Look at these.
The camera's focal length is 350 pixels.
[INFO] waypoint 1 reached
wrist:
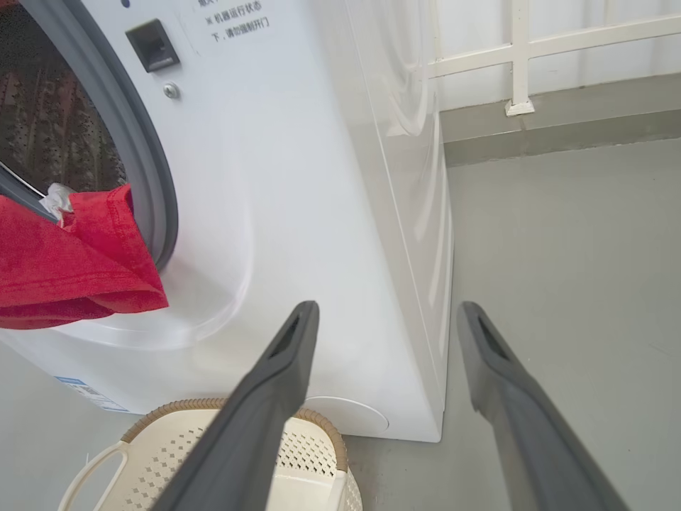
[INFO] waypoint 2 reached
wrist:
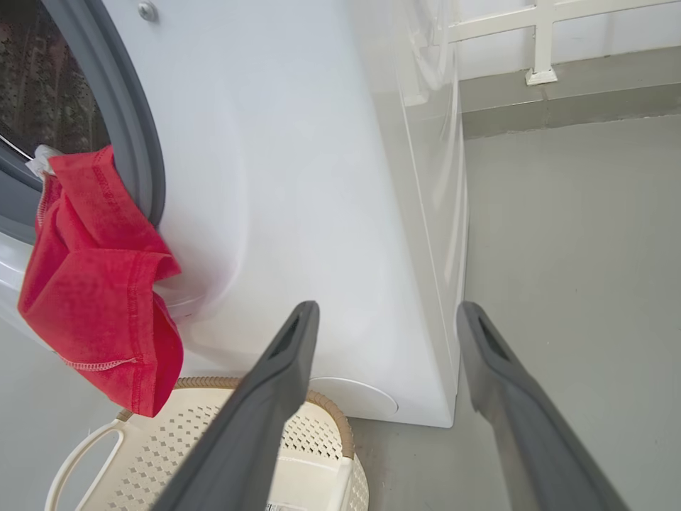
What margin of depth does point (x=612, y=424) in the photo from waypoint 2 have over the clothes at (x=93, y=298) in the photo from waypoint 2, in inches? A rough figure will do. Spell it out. three inches
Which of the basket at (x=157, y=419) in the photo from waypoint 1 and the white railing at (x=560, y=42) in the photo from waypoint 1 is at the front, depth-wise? the basket
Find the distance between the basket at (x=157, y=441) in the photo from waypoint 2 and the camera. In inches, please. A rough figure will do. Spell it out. seventeen inches
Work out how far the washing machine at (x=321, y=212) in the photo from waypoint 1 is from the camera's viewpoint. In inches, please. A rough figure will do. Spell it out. eight inches
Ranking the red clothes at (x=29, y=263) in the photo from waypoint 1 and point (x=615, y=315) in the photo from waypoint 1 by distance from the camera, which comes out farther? point (x=615, y=315) in the photo from waypoint 1
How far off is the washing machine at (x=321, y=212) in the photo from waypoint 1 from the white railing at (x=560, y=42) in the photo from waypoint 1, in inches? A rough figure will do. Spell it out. thirty-seven inches
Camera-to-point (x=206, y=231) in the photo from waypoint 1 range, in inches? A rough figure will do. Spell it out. eleven inches
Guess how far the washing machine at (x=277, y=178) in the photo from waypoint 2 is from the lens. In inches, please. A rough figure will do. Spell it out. eight inches
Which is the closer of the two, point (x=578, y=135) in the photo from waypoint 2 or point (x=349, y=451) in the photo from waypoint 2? point (x=349, y=451) in the photo from waypoint 2
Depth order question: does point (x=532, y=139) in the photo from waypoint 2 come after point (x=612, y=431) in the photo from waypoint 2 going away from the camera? yep
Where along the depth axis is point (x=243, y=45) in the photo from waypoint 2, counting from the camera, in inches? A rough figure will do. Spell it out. six inches
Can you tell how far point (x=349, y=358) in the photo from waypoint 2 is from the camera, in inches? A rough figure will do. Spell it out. thirteen inches
